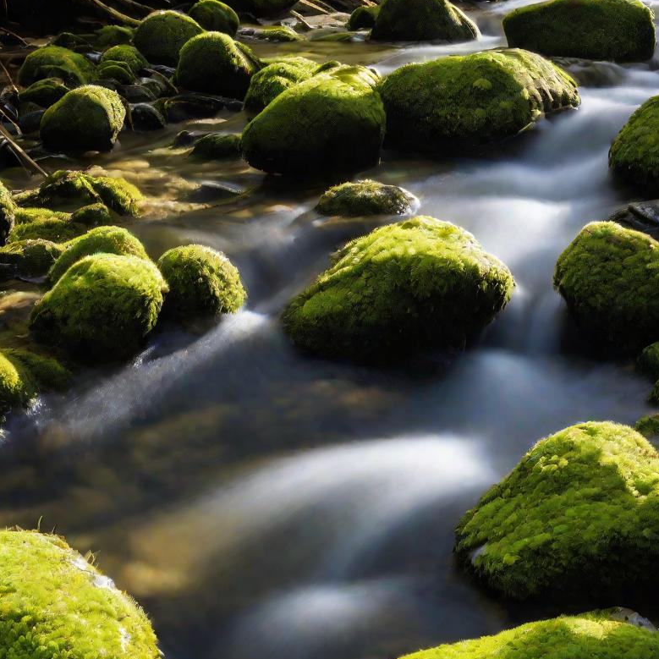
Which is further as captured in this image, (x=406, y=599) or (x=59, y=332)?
(x=59, y=332)

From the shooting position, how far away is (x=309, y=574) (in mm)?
4018

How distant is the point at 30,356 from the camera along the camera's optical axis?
17.2 ft

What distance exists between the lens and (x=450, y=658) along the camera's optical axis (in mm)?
3037

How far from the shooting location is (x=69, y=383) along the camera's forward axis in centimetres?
521

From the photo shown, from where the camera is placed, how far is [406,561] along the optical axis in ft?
13.3

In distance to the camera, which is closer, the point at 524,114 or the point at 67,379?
the point at 67,379

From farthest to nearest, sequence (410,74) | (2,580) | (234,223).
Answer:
(410,74) → (234,223) → (2,580)

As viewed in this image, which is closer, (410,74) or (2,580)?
(2,580)

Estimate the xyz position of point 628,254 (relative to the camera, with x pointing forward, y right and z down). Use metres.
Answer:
(5.51, 1.83, -0.46)

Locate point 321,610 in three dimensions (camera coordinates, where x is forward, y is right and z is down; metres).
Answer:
(3.78, -0.04, 1.17)

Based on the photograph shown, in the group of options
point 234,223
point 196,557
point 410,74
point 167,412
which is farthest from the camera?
point 410,74

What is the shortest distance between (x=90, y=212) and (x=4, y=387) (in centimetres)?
256

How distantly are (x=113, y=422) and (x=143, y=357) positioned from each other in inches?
24.0

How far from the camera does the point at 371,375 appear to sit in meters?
5.49

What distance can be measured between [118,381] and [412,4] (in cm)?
930

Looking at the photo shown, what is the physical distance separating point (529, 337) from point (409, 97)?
364cm

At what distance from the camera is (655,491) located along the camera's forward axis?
3.62 m

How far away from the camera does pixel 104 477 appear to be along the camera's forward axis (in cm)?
461

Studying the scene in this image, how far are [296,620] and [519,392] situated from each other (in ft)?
7.60

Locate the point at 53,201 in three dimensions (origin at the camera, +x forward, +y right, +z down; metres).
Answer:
(7.44, -2.24, -1.04)

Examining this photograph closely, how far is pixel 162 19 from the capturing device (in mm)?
12026

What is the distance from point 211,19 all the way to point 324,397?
30.6 ft
